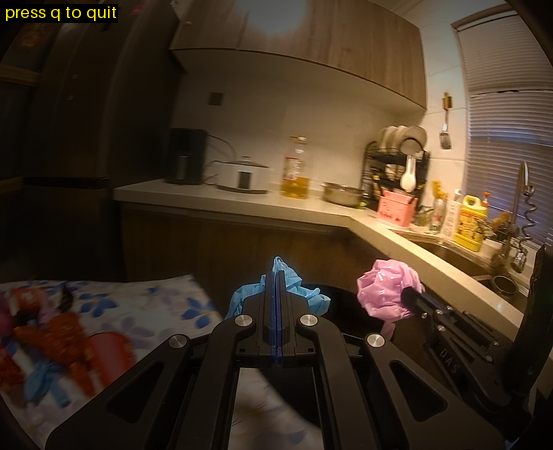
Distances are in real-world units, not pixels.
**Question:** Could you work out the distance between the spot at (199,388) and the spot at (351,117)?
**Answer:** approximately 1.558 m

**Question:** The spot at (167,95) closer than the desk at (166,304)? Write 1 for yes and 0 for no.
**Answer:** 0

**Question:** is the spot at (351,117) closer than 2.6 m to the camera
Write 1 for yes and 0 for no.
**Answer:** 1

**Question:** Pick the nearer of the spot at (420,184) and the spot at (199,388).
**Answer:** the spot at (199,388)

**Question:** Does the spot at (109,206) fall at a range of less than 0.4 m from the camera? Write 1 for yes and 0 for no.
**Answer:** 0

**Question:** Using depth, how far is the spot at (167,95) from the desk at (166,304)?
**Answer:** approximately 1.163 m

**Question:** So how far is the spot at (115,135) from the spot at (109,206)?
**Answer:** approximately 0.285 m

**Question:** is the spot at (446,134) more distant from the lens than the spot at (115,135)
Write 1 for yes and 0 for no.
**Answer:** 1

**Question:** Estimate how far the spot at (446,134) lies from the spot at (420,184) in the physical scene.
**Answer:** approximately 0.342 m

